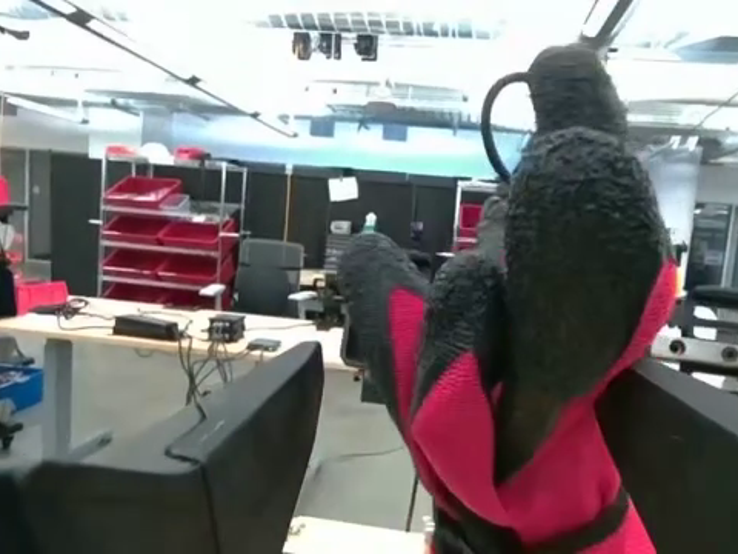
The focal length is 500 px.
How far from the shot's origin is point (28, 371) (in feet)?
10.44

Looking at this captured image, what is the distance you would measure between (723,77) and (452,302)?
4.76m

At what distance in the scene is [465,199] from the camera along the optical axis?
4.62 m

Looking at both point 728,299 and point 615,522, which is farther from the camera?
point 728,299

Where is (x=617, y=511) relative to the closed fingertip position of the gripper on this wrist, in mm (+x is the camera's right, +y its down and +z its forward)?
(49, 46, 24)

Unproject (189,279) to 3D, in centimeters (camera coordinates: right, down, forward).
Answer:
(-168.2, 2.3, 488.4)

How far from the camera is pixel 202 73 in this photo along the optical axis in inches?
185.71

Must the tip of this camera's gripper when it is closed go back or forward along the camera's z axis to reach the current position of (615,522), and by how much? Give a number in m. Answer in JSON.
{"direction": "forward", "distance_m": 0.025}

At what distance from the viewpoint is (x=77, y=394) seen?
11.276 ft

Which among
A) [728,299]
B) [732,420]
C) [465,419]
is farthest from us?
[728,299]

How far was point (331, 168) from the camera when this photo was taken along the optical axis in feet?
16.98

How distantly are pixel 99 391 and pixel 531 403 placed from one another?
3957 millimetres

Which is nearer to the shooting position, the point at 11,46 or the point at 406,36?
the point at 406,36

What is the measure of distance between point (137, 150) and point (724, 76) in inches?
212.27

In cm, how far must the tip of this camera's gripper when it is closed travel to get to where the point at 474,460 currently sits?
2.3

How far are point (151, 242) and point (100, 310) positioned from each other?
2774 mm

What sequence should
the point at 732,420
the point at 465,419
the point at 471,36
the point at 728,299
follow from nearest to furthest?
the point at 732,420 → the point at 465,419 → the point at 728,299 → the point at 471,36

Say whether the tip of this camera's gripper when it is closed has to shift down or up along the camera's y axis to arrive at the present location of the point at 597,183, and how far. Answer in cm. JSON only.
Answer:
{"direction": "up", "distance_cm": 3.7}

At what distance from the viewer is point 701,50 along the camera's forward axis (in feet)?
11.05

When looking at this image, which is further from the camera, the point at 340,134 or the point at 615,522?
the point at 340,134

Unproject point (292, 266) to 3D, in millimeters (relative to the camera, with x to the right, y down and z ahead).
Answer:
(-538, -71, 3662)

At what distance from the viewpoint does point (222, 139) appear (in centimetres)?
532.7

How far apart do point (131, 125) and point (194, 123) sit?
25.22 inches

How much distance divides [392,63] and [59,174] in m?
3.52

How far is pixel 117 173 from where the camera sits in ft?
17.04

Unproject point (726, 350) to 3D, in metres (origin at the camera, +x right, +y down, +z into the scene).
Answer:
(0.145, 0.030, 0.188)

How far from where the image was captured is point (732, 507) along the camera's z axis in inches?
2.37
